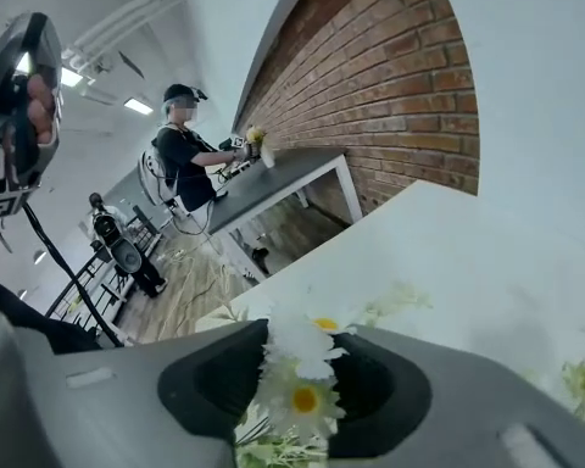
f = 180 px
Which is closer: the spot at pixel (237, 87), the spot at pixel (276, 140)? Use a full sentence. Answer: Of the spot at pixel (237, 87) and the spot at pixel (276, 140), the shallower in depth is the spot at pixel (237, 87).
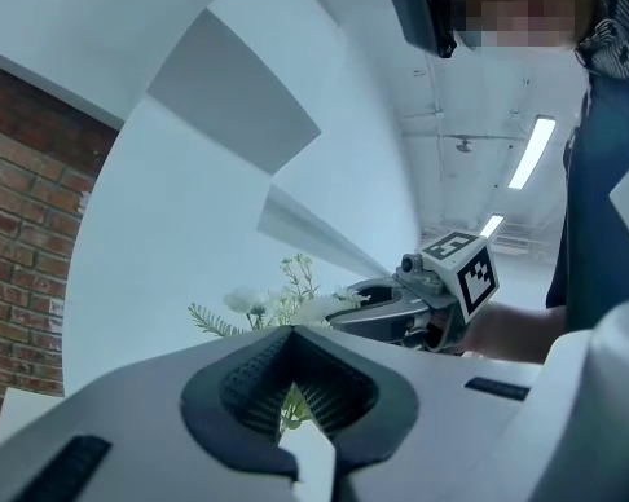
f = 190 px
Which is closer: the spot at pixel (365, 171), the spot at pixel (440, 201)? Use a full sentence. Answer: Of the spot at pixel (365, 171) and the spot at pixel (440, 201), the shallower in depth is the spot at pixel (365, 171).
